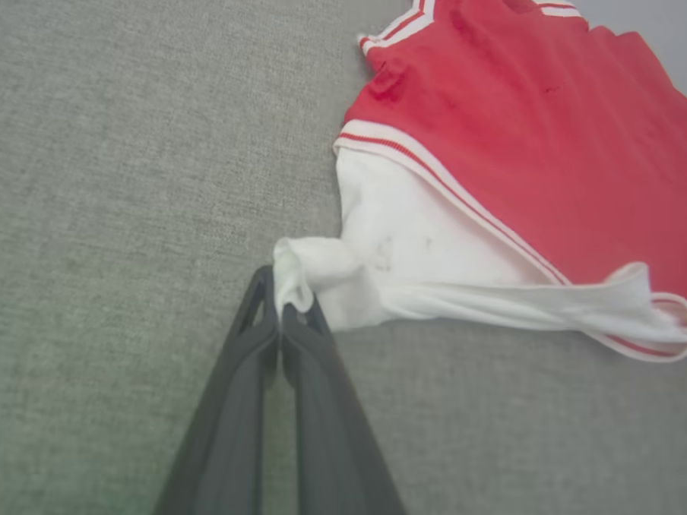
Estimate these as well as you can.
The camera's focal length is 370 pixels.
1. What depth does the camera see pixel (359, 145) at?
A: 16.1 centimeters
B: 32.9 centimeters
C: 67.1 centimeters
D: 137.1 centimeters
A
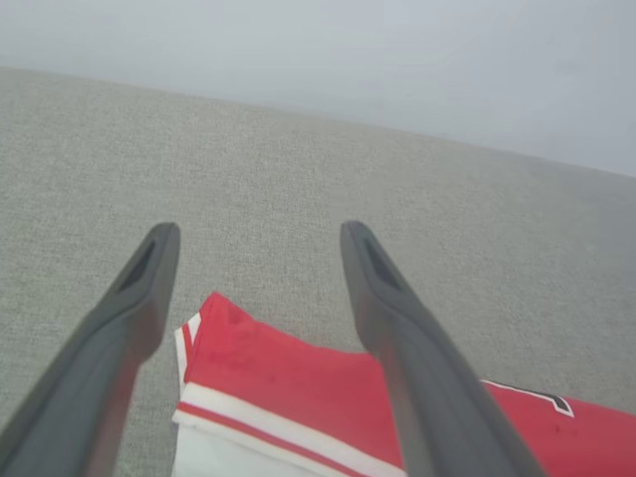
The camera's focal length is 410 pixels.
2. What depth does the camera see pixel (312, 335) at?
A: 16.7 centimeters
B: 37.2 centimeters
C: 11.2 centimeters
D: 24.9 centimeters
D
